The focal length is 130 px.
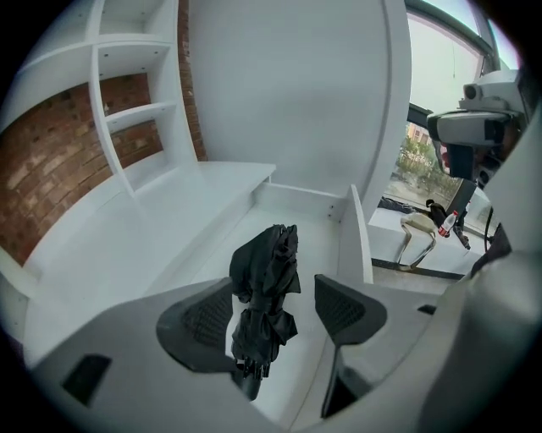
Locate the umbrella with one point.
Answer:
(266, 275)

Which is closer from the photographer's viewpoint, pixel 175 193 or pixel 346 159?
pixel 175 193

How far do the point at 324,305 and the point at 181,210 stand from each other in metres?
0.288

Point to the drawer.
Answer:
(358, 238)

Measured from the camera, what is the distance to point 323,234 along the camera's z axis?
13.25 inches

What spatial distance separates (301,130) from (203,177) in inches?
20.91

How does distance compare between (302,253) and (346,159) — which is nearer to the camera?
(302,253)

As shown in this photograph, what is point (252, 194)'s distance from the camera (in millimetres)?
430

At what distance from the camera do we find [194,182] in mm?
331

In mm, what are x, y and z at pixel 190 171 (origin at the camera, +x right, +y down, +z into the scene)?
(-298, -159, 404)

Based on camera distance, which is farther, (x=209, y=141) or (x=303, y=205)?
(x=209, y=141)

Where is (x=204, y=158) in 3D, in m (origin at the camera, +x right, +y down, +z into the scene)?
(-0.520, -0.433, 0.865)

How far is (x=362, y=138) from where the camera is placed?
0.495m

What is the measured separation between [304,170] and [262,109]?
0.414m

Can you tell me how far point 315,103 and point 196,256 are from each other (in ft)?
2.482

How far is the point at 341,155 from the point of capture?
1.922ft

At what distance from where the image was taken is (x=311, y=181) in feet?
2.423

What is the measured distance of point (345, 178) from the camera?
2.124ft

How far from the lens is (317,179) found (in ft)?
2.357
